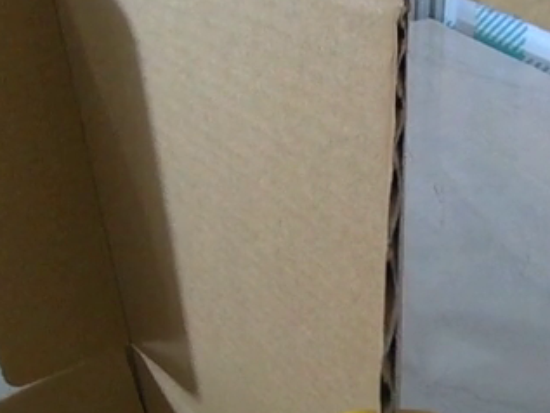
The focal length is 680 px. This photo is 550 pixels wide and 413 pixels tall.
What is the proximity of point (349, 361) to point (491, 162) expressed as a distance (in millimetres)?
397

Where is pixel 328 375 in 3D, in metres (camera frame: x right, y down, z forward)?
(0.009, 0.028, 0.112)

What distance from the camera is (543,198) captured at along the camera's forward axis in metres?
0.423

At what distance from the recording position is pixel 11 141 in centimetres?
18.1

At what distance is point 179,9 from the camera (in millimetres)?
113

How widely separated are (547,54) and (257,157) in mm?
616

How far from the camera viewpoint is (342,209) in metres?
0.091

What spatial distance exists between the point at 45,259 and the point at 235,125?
108mm

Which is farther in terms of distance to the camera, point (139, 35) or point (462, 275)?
point (462, 275)

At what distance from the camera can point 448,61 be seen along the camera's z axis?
647mm

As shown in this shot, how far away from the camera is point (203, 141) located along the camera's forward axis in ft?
0.406

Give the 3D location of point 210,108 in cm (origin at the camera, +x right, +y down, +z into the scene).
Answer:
(-1.0, -1.6, 11.7)

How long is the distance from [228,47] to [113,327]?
0.148 m

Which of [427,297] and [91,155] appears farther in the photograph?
[427,297]

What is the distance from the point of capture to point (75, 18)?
0.160 meters

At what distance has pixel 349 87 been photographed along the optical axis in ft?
0.267

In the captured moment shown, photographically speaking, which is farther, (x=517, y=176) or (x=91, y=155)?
(x=517, y=176)
